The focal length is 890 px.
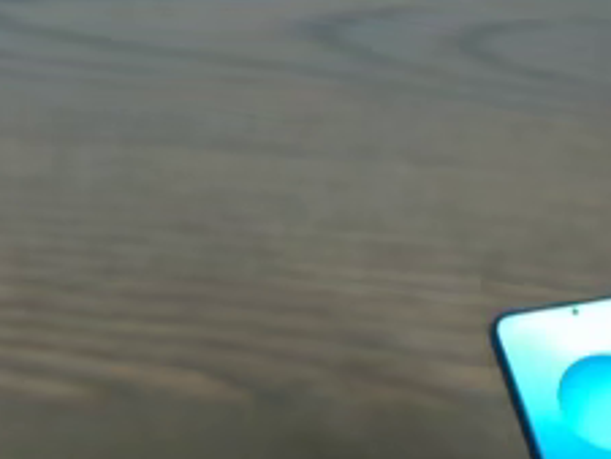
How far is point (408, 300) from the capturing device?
0.38 metres

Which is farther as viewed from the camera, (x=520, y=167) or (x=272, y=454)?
(x=520, y=167)

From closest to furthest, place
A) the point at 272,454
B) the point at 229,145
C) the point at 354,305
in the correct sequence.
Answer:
the point at 272,454 < the point at 354,305 < the point at 229,145

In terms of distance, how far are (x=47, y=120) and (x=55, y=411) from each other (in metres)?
0.17

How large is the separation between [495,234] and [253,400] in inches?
5.38

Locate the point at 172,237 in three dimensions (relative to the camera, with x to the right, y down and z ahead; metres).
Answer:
(-0.056, 0.004, 0.406)

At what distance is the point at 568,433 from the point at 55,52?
339 millimetres

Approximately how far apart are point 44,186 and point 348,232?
0.461ft

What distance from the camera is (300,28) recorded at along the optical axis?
0.52 meters

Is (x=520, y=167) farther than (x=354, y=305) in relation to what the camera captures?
Yes

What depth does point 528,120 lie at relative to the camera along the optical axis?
45.9 centimetres

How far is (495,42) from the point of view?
0.51 metres

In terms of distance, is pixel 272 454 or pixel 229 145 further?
pixel 229 145

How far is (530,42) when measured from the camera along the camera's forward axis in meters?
0.51

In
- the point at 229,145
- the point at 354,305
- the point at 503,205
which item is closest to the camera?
the point at 354,305

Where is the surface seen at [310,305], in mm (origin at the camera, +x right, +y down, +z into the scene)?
(4, 32, 376)

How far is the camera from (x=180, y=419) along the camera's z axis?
0.34 metres

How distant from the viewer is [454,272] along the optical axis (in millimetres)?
387

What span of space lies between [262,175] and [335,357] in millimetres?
113

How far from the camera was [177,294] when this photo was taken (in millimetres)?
383

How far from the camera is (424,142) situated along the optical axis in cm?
44.8

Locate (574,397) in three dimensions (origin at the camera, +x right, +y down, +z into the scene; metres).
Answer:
(0.105, 0.066, 0.330)

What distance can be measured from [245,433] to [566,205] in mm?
189
